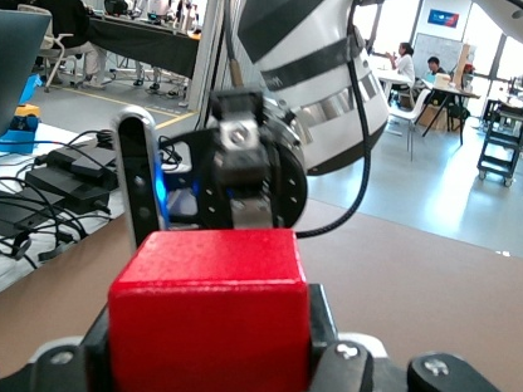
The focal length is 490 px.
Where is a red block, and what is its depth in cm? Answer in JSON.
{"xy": [211, 328], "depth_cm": 11.8}
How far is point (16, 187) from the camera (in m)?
1.072
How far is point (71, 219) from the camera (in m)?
0.948
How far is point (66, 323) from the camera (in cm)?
66.9
